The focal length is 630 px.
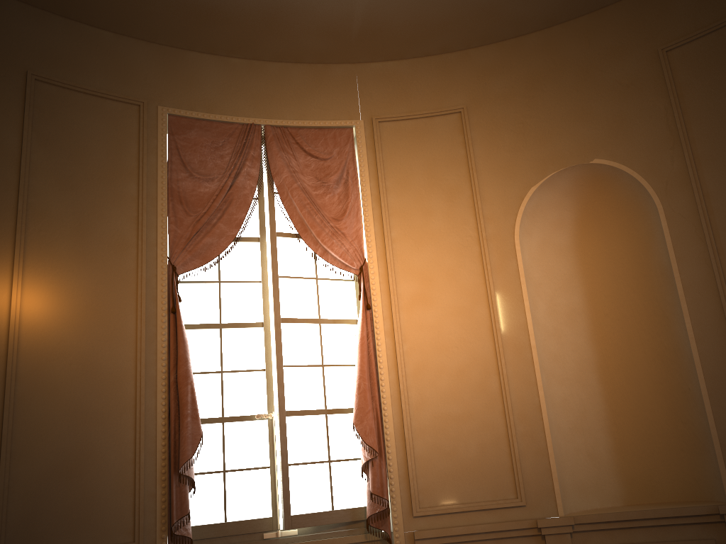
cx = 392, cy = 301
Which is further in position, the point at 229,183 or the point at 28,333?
the point at 229,183

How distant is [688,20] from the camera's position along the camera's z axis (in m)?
4.12

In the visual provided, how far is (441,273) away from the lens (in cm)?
432

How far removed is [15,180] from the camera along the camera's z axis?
3583 millimetres

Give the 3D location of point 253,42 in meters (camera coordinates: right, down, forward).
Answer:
(-0.98, -1.83, 4.44)

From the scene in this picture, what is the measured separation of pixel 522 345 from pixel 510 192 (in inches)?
42.8

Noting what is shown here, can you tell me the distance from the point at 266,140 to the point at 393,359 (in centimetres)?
180

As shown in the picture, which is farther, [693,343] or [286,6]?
[286,6]

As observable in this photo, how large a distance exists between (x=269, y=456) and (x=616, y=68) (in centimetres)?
350

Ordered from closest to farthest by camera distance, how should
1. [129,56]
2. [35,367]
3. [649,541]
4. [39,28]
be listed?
[35,367] → [649,541] → [39,28] → [129,56]

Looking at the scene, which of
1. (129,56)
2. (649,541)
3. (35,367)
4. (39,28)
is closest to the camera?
(35,367)

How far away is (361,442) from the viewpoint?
13.1 feet

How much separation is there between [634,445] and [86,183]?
12.7 ft

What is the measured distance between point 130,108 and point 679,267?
3662 millimetres

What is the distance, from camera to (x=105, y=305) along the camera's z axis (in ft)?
12.1

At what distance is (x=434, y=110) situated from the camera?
4630mm

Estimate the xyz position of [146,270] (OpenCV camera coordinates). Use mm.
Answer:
(-1515, -186, 3878)

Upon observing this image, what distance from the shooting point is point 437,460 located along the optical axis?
13.1 feet

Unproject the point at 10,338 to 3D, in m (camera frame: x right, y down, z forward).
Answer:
(-2.02, 0.20, 3.33)

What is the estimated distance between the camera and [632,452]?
419 centimetres

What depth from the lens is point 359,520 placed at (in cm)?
403

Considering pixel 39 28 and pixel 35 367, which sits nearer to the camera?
pixel 35 367

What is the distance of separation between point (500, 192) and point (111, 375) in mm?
2769
